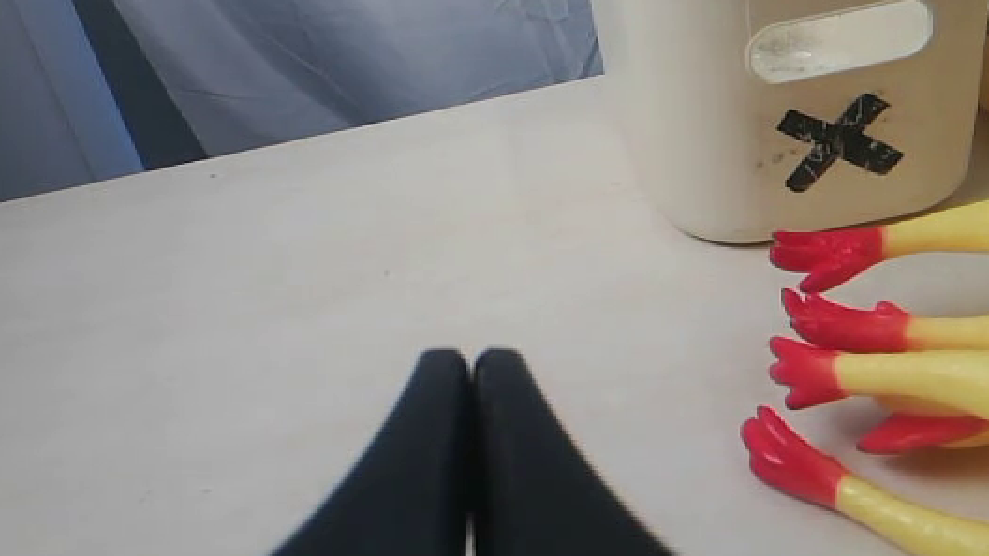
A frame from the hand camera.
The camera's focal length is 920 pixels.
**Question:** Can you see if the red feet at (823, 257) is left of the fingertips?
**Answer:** no

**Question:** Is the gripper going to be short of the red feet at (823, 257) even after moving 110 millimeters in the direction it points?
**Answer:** yes

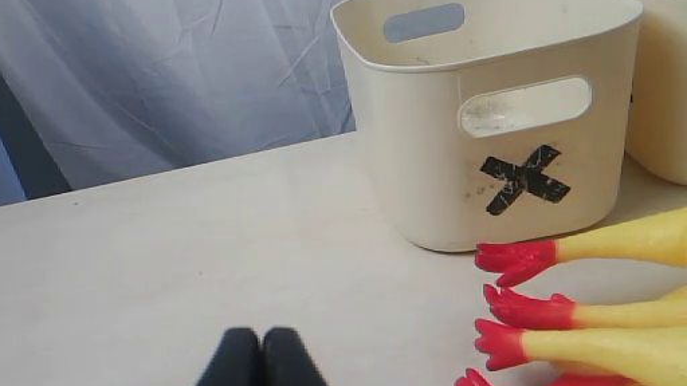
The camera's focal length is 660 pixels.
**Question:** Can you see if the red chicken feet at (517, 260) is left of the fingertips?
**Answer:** no

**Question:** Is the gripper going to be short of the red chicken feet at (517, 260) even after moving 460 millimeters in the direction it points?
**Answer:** no

